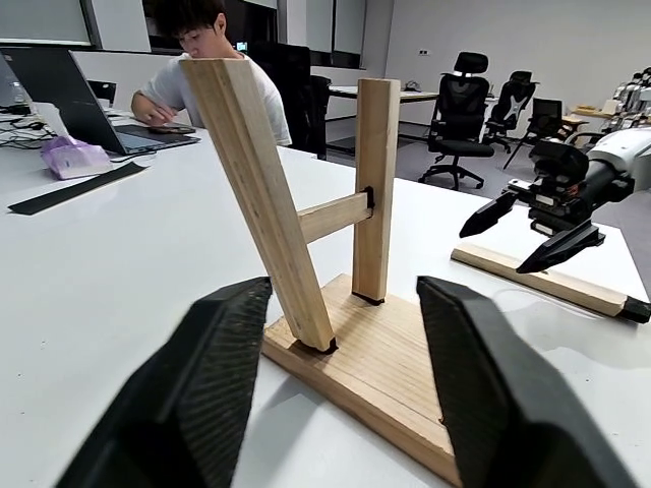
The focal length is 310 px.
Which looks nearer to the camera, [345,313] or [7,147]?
[345,313]

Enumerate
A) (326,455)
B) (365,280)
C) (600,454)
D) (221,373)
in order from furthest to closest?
1. (365,280)
2. (326,455)
3. (221,373)
4. (600,454)

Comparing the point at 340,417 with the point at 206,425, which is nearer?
the point at 206,425

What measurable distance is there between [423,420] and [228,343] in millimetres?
200

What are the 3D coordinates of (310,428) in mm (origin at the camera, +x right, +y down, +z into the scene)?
(-18, 126, 235)

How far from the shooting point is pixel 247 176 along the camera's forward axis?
17.7cm

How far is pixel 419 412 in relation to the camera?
0.747 ft

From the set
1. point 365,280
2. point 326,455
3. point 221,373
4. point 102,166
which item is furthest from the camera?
point 102,166

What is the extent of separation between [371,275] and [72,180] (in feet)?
2.214

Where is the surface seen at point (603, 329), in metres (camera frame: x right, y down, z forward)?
(0.309, 0.076, 0.353)

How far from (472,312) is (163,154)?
975mm

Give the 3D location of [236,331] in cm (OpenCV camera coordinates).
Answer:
(-2.3, 1.6, 7.3)

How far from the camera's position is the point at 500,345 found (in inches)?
2.37

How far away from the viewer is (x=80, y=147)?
63.2cm

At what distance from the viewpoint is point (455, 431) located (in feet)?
0.234

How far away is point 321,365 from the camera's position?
25.9 centimetres

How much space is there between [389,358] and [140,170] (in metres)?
0.724

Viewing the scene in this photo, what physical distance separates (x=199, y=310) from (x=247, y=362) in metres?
0.019

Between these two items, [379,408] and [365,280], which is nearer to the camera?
[379,408]

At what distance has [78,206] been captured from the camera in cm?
53.4

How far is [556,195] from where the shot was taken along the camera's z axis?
331 mm

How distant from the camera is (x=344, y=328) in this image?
0.312 meters

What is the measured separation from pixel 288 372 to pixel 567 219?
327 millimetres
